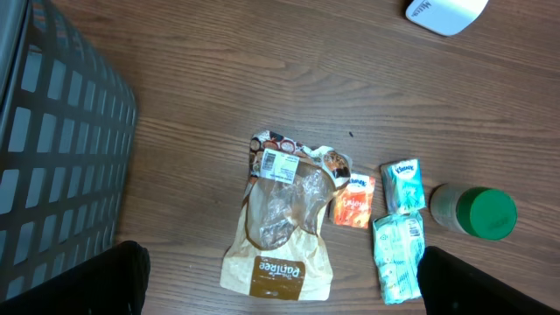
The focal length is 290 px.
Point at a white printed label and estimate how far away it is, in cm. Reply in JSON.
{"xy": [278, 163], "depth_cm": 37.9}
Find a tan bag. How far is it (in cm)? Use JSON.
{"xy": [276, 265], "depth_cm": 37.5}
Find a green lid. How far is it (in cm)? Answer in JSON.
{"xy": [486, 209], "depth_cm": 35.4}
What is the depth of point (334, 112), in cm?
42.3
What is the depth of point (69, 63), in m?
0.206
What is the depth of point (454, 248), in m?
0.440
